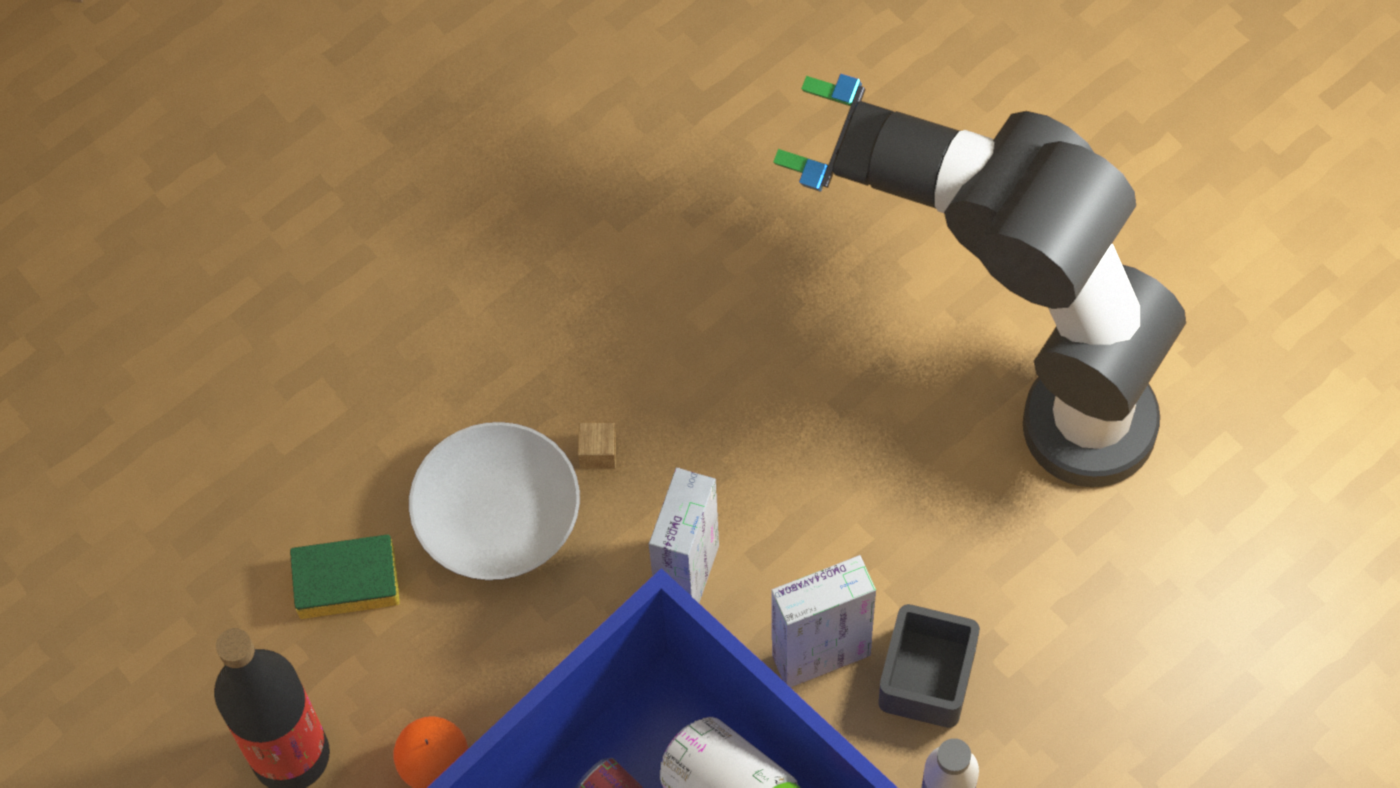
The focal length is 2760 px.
* **pixel (1094, 142) depth from viewpoint (m):** 2.89
* **pixel (796, 730) depth (from camera) (m):** 2.49
* **depth to pixel (713, 700) (m):** 2.63
* **the bottle at (269, 713) z-depth (m):** 2.43
* **the box at (822, 621)–the bottle at (269, 713) distance (m):** 0.50
* **the box at (822, 621) observed depth (m):** 2.51
